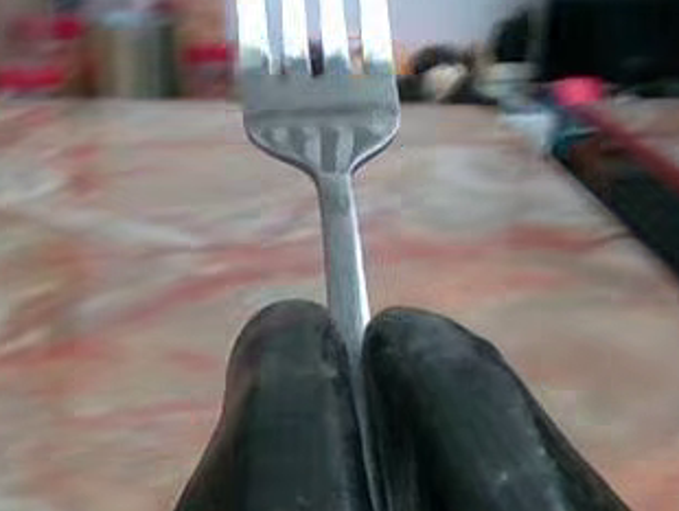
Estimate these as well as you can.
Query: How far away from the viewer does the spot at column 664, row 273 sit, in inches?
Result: Maybe 21.1in.
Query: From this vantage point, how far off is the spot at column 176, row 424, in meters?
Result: It's about 0.357m away.
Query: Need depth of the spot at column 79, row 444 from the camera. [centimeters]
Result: Estimated at 34.0cm.
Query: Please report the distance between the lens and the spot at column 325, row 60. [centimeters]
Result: About 13.6cm from the camera.
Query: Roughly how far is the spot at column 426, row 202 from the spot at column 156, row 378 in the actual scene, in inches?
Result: My estimate is 11.4in.
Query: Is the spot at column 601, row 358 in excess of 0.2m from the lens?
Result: Yes.
